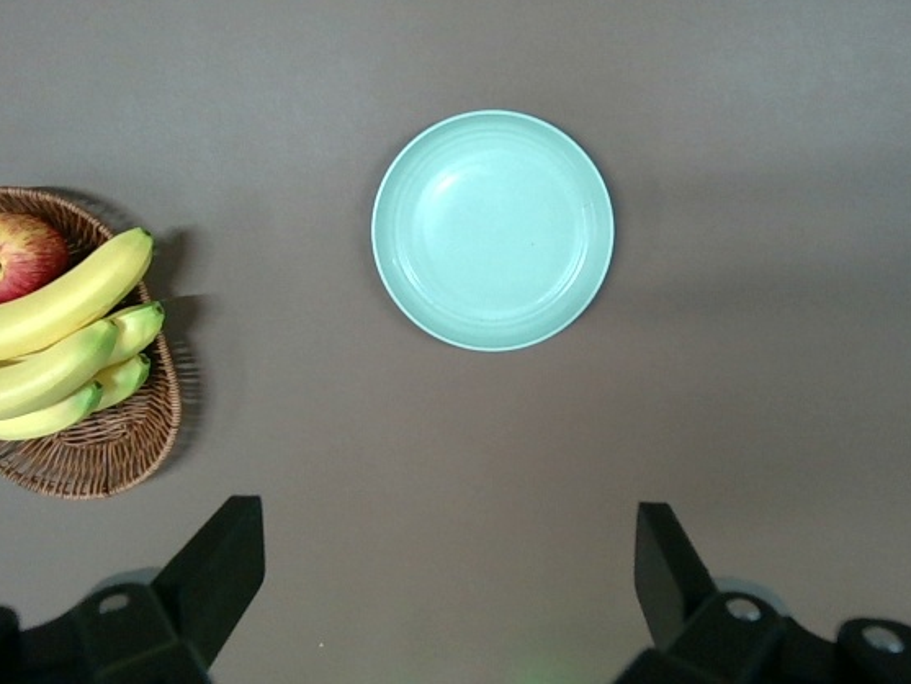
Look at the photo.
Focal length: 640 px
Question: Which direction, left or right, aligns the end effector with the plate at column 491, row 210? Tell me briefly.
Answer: Right, no doubt.

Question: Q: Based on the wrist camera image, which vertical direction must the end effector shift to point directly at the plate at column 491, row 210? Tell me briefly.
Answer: Go up.

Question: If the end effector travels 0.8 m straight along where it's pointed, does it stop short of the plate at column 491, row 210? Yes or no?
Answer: No

